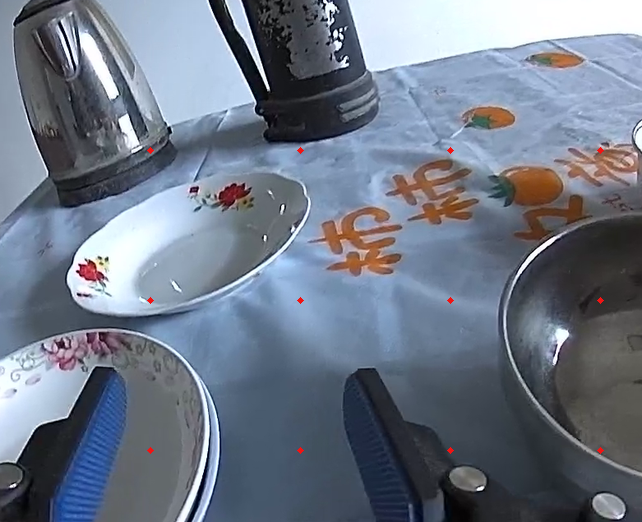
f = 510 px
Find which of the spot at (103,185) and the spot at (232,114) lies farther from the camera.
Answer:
spot at (232,114)
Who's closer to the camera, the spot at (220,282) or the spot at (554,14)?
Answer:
spot at (220,282)
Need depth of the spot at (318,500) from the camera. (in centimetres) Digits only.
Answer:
18.5
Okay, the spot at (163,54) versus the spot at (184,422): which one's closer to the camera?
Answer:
spot at (184,422)
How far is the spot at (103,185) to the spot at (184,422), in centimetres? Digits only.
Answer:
41.0
